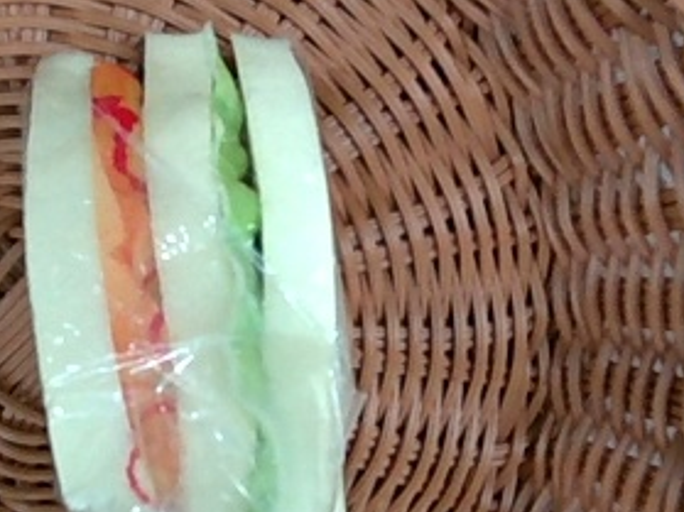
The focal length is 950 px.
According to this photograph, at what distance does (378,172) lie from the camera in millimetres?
198

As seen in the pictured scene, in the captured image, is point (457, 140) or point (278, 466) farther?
point (457, 140)

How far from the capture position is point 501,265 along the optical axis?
204 millimetres

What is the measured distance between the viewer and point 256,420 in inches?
5.38

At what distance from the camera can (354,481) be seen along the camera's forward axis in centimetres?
21.1

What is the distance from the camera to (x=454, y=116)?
0.197m

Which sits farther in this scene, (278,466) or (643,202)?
(643,202)

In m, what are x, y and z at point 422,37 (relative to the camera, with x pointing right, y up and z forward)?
(0.016, 0.044, 0.195)

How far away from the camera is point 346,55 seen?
19.5 cm

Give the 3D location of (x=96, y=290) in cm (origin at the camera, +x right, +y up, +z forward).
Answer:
(-3.6, -0.5, 13.8)

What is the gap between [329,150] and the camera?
0.645 ft

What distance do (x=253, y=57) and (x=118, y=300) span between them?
0.177ft

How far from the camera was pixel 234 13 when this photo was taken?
19.3 cm

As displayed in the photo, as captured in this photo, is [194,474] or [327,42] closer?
[194,474]

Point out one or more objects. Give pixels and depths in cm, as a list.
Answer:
- sandwich (192,376): 13.6 cm

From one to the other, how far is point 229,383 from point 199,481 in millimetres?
14

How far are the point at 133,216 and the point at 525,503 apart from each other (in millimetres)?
119
